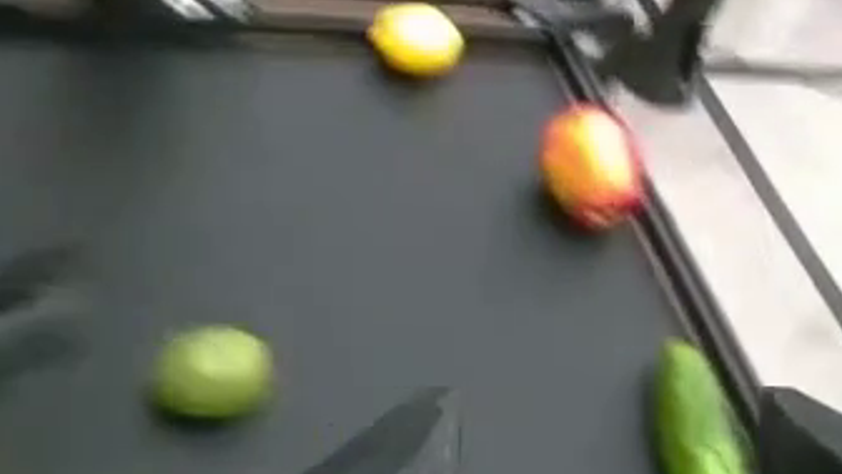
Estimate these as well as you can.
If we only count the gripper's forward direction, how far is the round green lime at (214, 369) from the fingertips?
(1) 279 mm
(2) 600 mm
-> 1
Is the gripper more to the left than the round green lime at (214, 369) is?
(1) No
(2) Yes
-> 1
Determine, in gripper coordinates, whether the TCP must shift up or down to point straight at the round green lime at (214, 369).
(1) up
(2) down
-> 2
